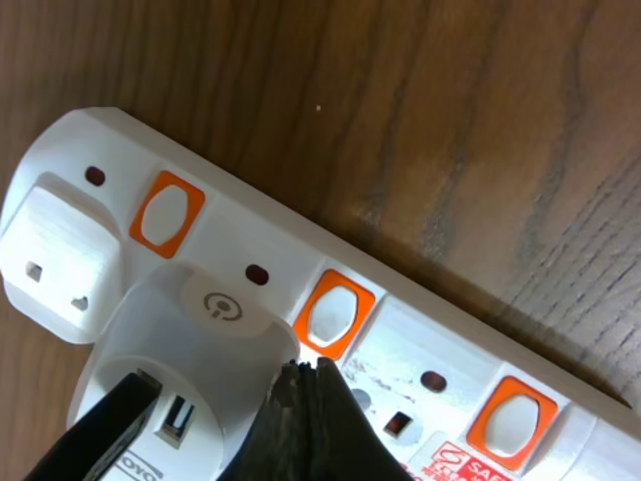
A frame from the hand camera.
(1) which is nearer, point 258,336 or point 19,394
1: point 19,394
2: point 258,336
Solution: 2
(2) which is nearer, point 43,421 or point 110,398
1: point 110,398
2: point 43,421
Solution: 1
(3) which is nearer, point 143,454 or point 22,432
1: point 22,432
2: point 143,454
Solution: 2
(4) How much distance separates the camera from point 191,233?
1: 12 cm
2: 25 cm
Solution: 1
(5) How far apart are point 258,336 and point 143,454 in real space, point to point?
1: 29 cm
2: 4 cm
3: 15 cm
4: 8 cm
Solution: 2
